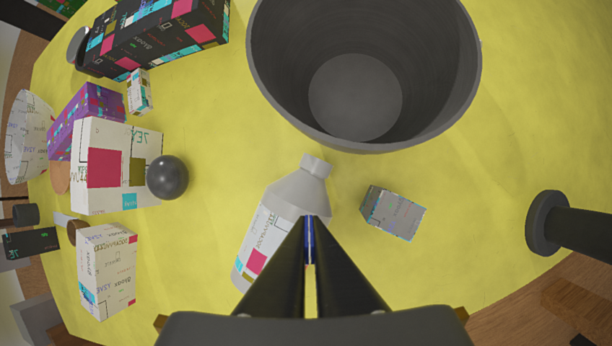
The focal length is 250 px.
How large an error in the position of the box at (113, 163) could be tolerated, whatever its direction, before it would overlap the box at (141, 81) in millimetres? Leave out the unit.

29

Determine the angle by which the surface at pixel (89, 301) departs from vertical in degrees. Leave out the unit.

90

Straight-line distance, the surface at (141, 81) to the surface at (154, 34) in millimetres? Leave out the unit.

82

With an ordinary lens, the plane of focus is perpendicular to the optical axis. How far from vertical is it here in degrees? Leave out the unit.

82

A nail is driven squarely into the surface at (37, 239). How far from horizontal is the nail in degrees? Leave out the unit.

0

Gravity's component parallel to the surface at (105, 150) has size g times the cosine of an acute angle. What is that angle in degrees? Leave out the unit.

0

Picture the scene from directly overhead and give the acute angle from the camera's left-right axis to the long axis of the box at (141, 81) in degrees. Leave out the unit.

71

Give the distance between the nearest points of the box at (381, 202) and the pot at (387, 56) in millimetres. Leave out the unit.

25

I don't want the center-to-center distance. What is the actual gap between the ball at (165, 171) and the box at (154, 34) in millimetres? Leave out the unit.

140

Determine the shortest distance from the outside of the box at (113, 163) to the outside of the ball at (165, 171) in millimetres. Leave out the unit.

6

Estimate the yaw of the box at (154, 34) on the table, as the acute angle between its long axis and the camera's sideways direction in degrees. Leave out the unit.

5

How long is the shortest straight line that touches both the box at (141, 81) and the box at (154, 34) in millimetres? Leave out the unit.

6

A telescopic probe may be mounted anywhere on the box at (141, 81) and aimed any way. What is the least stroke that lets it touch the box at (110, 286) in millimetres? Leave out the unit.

165

